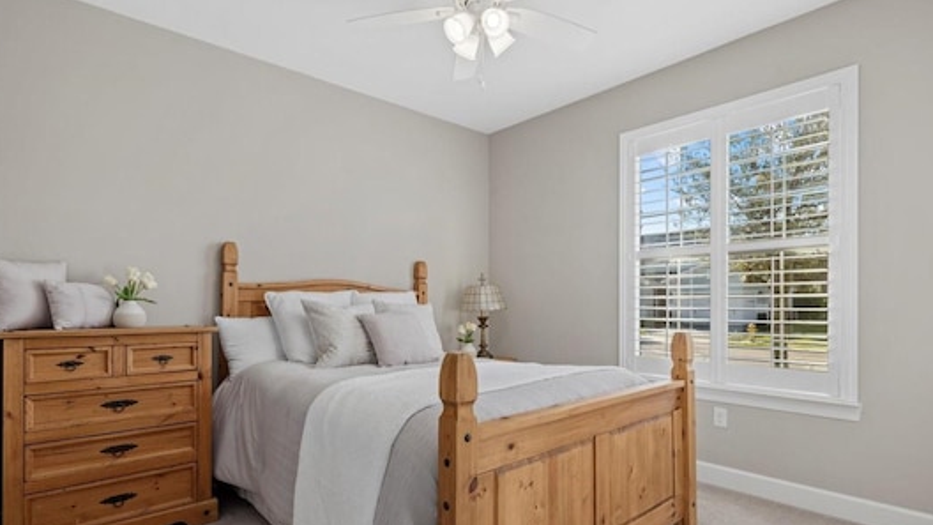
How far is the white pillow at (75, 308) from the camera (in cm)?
241.8
